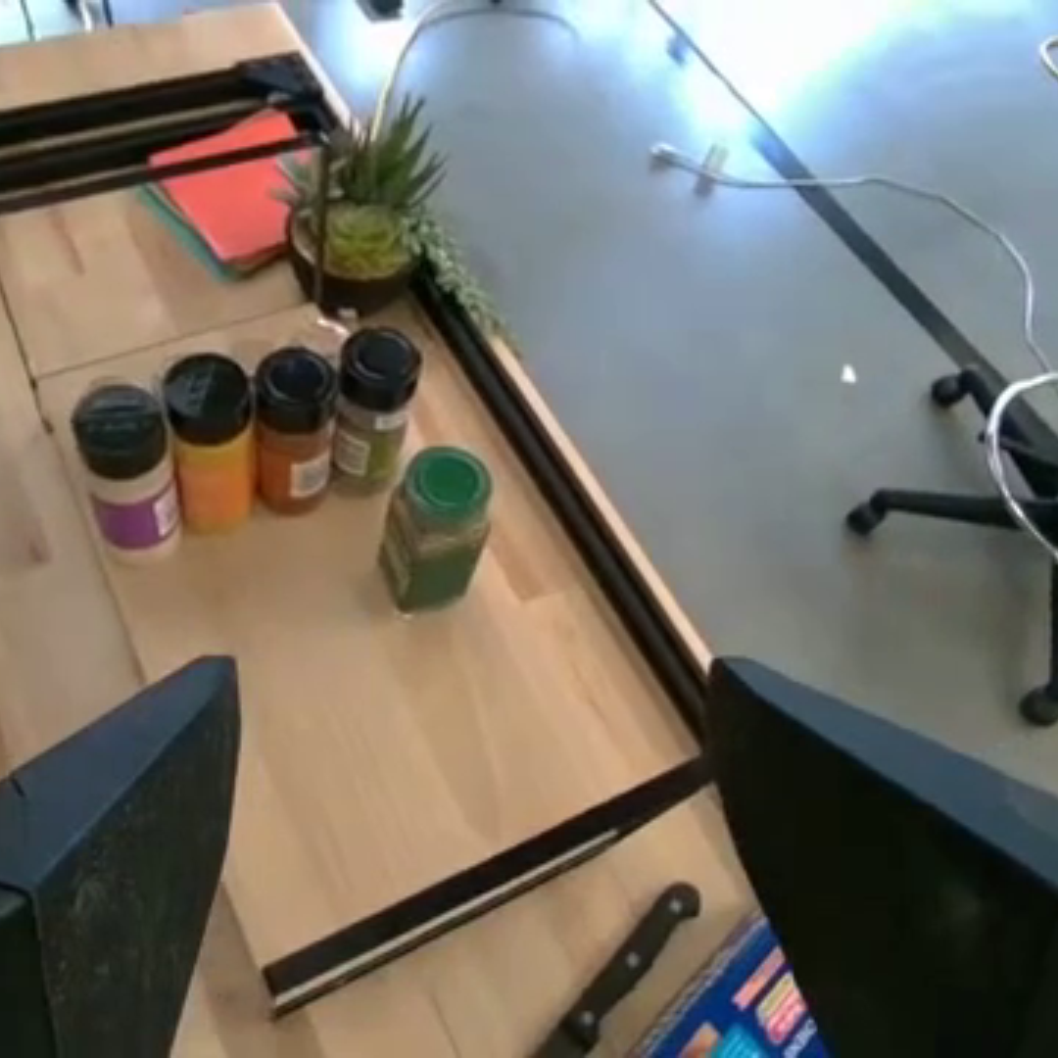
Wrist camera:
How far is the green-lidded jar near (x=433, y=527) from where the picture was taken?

It's about 474 millimeters away.

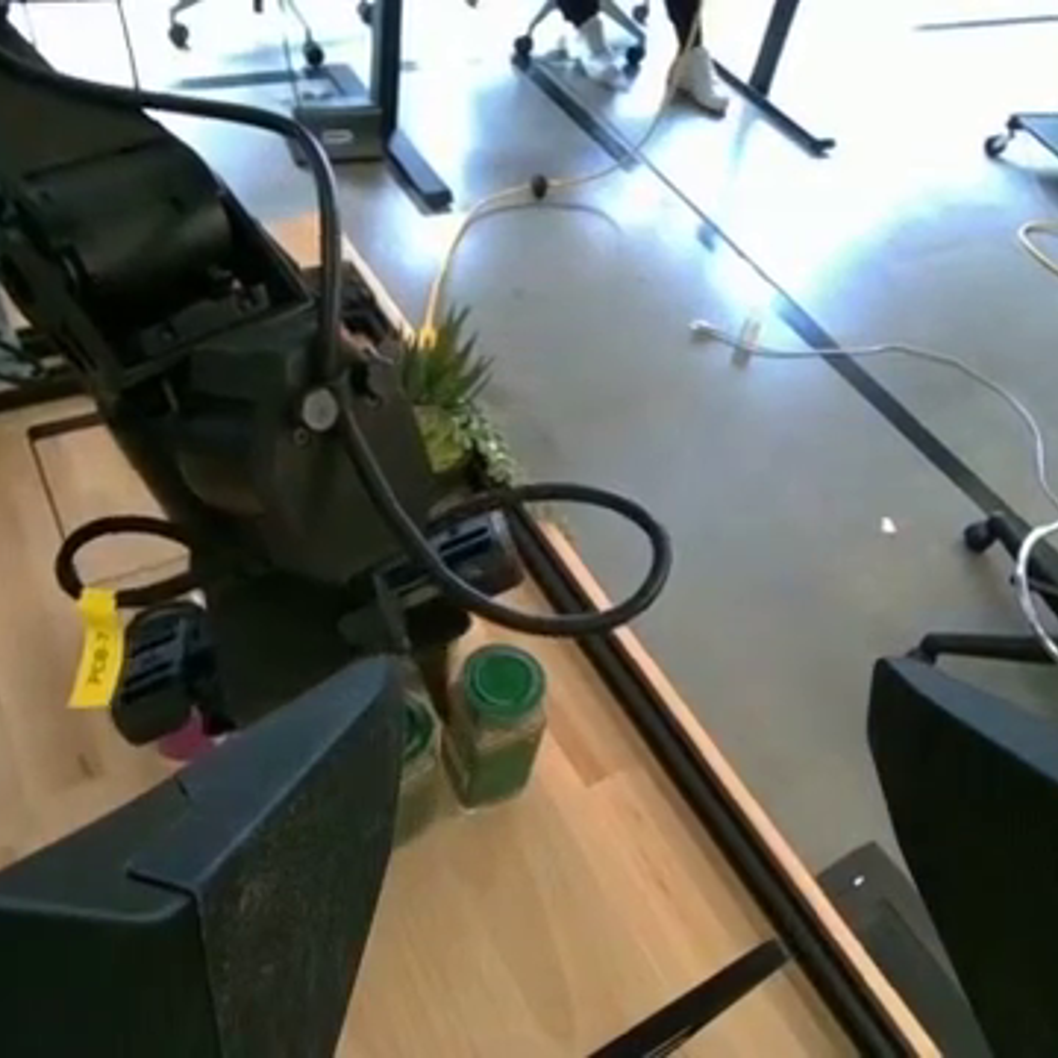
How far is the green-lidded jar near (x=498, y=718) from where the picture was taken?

It's about 476 millimeters away.

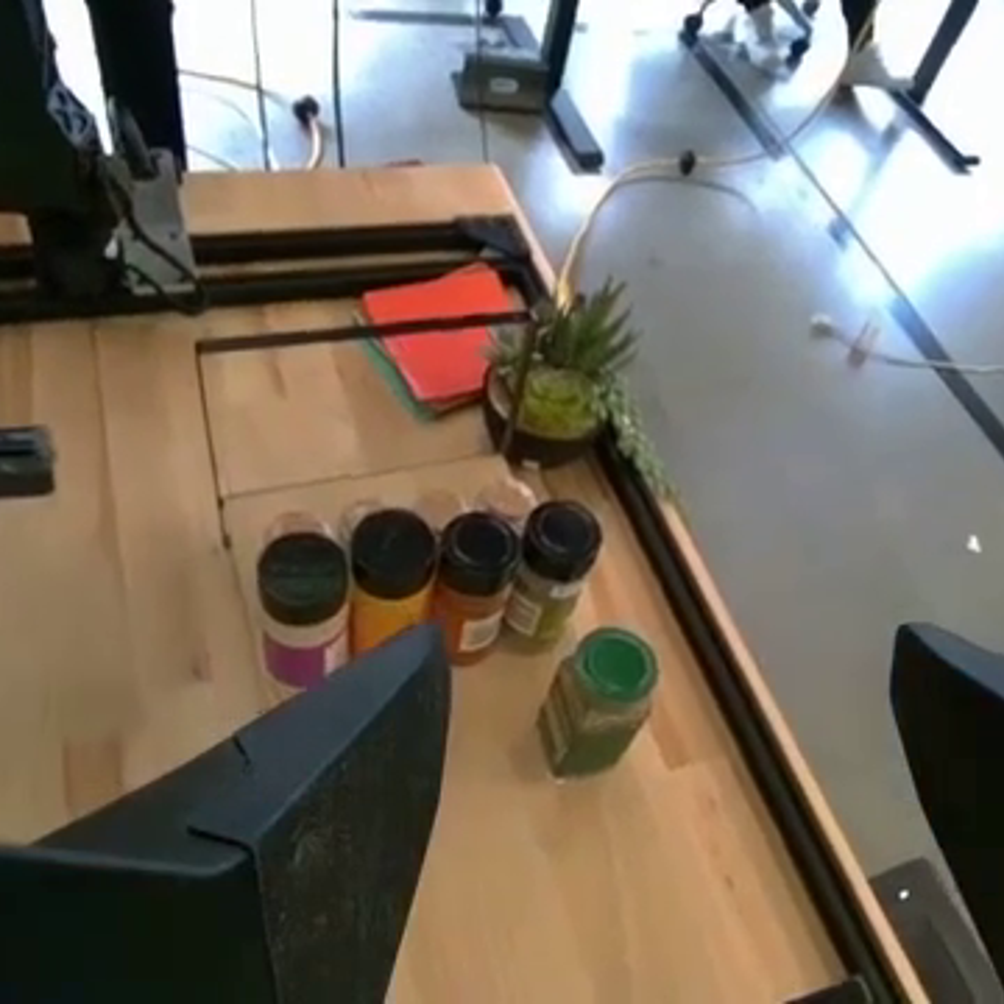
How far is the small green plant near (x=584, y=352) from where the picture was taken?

It's about 687 millimeters away.

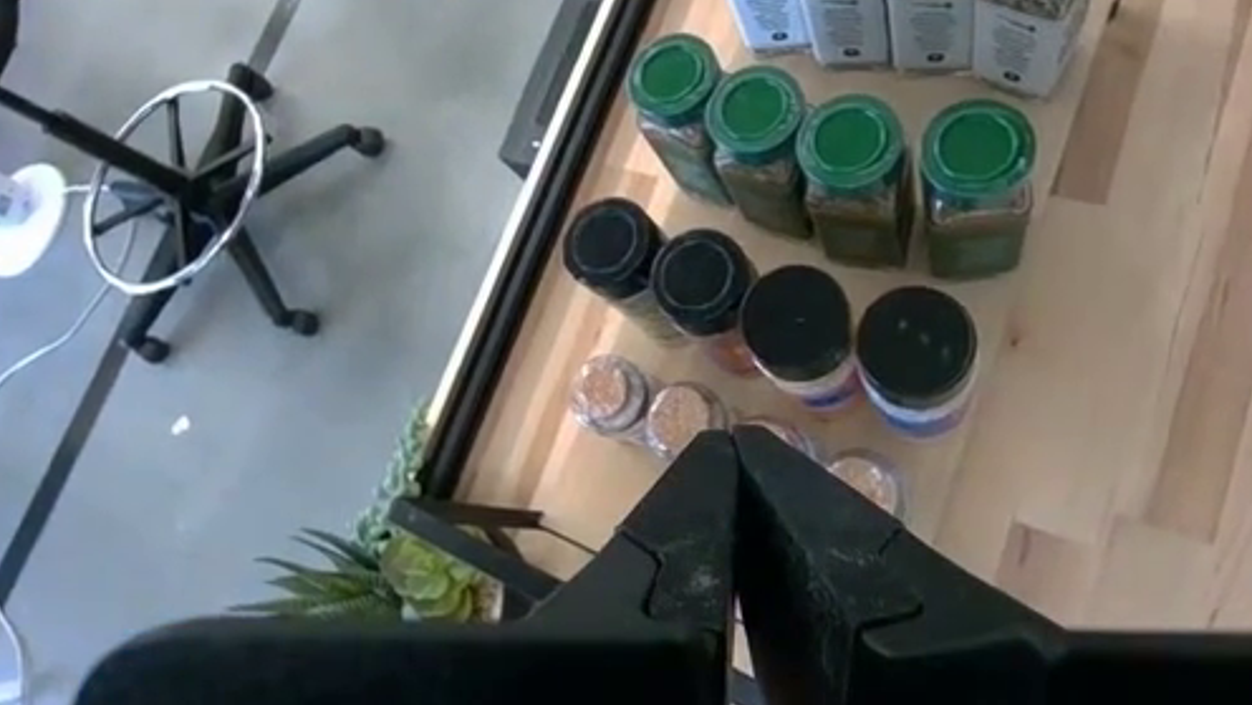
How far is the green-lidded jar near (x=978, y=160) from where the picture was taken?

It's about 325 millimeters away.

